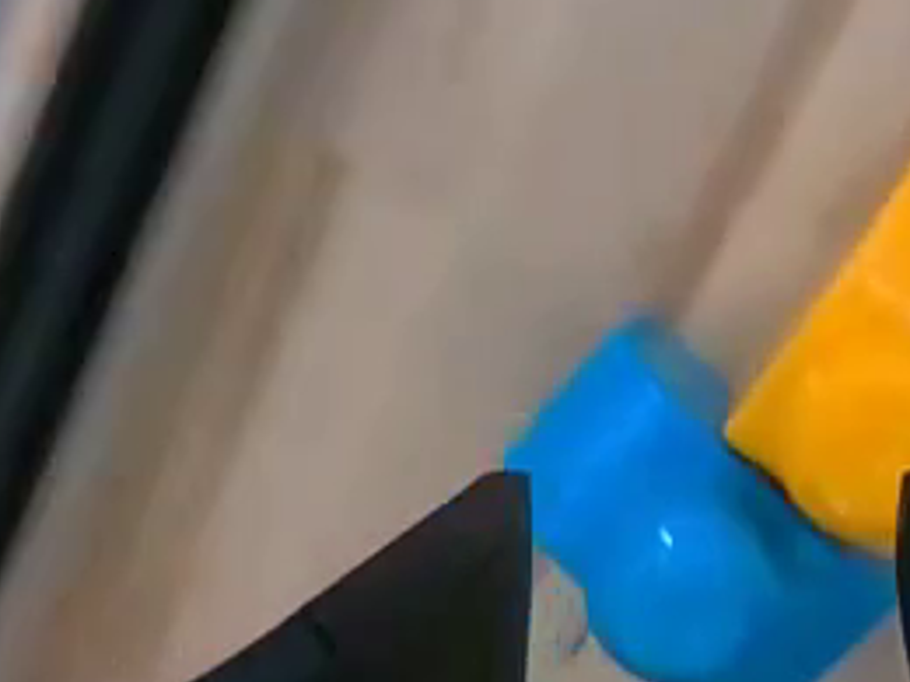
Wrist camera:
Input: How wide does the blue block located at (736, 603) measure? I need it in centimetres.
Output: 2.9 cm
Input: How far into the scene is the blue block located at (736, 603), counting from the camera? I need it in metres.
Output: 0.144 m
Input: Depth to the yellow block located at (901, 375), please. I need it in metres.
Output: 0.147 m
